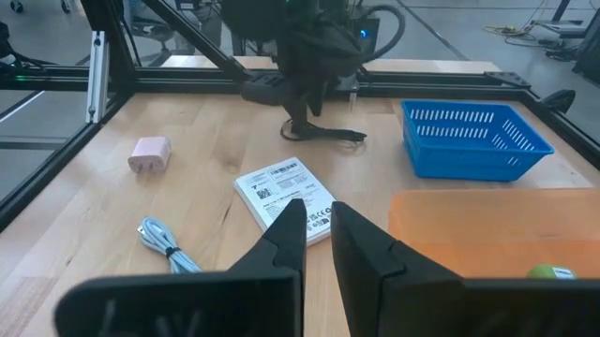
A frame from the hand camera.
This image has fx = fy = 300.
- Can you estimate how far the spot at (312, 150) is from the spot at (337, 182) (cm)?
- Roughly 7.1 centimetres.
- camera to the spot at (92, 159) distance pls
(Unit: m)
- Roughly 0.408 metres.
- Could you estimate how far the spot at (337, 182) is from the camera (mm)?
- Roughly 380 millimetres.
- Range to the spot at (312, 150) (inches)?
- Roughly 16.9 inches.
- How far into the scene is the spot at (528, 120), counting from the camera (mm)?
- Roughly 502 millimetres.
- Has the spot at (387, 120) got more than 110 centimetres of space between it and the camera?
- No.
